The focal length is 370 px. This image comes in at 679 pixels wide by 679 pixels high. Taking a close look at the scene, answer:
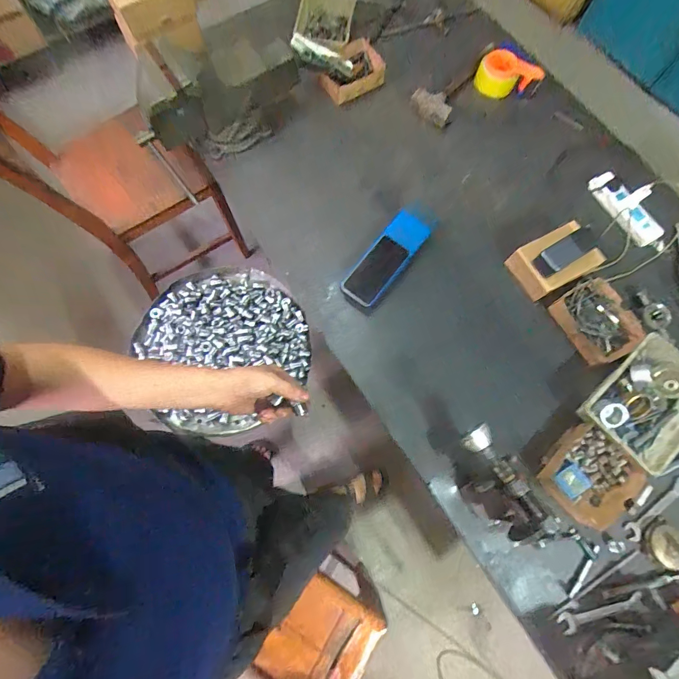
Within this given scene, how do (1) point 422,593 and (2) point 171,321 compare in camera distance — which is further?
(1) point 422,593

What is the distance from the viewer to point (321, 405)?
1.367m

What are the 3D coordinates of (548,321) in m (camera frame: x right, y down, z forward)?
(0.479, -0.040, 0.845)

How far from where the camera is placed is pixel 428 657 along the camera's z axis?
1.160 metres

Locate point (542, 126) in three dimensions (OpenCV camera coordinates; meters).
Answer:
(0.553, -0.580, 1.003)

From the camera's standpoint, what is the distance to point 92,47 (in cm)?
139.1

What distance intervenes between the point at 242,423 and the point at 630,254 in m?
1.018

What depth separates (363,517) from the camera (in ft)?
4.123

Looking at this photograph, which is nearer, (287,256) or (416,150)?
(416,150)

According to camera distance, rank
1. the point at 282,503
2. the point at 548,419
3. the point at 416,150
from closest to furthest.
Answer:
the point at 282,503 → the point at 548,419 → the point at 416,150

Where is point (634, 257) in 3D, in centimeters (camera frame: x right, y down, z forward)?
(72.9, -20.2, 91.1)

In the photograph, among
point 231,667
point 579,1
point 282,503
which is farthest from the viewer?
point 579,1

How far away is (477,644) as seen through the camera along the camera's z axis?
121.6 cm

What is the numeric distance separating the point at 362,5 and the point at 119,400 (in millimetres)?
1254

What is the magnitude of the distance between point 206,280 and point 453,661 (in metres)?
1.322

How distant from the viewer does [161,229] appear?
49.35 inches

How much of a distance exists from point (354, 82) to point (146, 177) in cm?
66.0

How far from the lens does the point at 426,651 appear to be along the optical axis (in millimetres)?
1187

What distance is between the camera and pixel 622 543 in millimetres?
713

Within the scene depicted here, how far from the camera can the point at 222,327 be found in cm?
80.0

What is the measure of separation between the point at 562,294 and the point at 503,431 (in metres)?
0.338

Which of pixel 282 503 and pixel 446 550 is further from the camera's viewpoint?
pixel 446 550

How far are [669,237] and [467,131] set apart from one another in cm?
57.5
